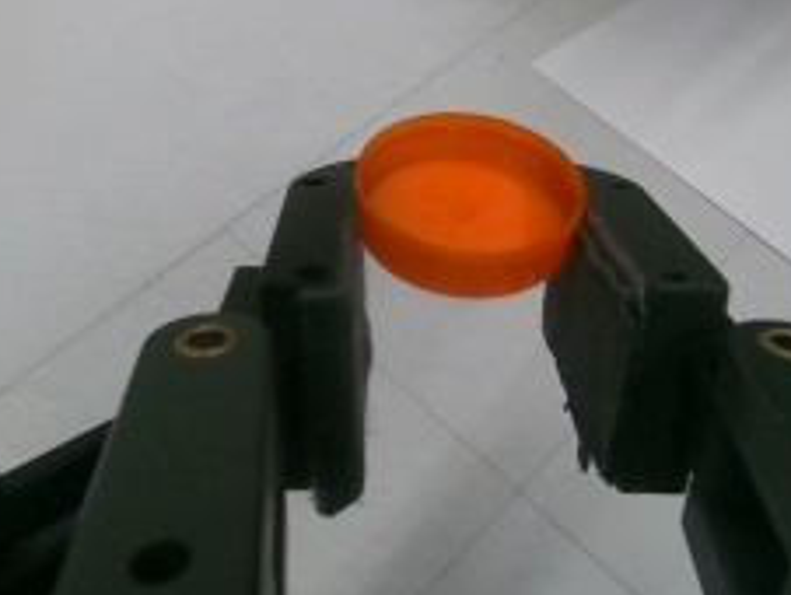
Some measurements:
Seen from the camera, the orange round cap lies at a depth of ten centimetres.
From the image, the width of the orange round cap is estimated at three centimetres.
